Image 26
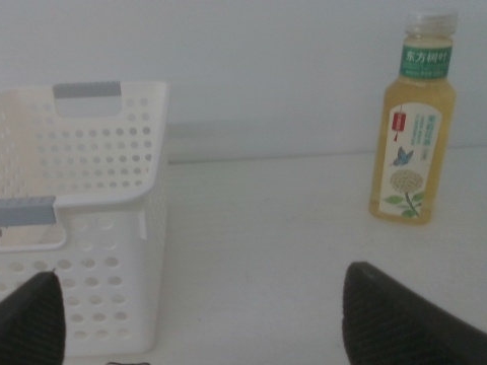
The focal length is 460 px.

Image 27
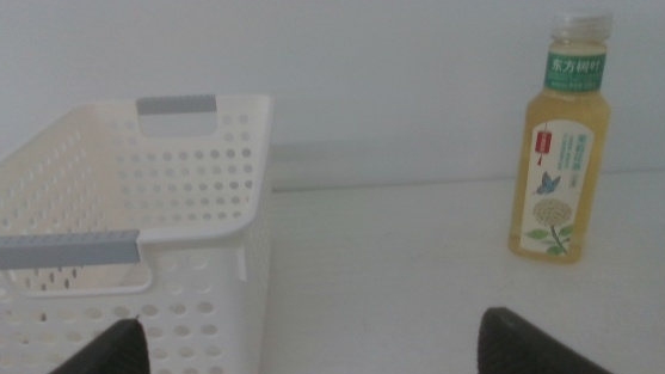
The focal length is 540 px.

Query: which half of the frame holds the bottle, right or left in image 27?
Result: right
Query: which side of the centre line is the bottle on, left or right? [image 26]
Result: right
